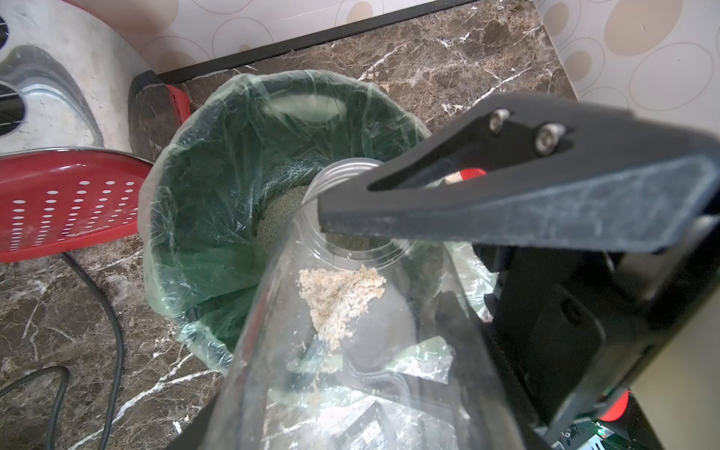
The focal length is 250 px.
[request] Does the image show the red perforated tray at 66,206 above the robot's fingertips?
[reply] yes
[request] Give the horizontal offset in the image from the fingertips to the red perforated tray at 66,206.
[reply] left by 0.279 meters
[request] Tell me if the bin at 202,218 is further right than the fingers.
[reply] no
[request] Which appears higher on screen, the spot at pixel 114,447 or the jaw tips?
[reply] the jaw tips
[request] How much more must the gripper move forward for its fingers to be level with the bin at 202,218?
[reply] 0.112 meters
